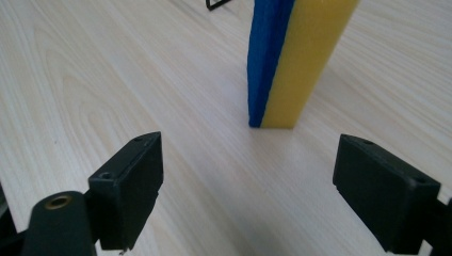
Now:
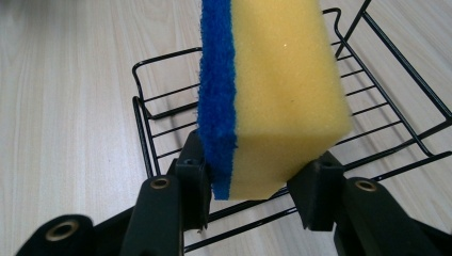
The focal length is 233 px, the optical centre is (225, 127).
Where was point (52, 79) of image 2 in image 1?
out of view
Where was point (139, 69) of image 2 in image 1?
out of view
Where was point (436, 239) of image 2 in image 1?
on the gripper
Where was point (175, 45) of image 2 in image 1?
out of view
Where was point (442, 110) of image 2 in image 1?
out of view
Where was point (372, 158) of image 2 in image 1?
out of view
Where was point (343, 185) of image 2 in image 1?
on the gripper
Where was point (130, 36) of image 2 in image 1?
out of view
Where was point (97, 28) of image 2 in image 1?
out of view
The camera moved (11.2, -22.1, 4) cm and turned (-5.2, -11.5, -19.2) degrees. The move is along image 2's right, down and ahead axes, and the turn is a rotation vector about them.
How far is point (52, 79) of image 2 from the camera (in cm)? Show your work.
In image 1: out of view, so can't triangulate
Depth by eye ~ 26.0 cm
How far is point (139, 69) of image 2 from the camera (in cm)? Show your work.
In image 1: out of view, so can't triangulate
Depth by eye ~ 25.9 cm
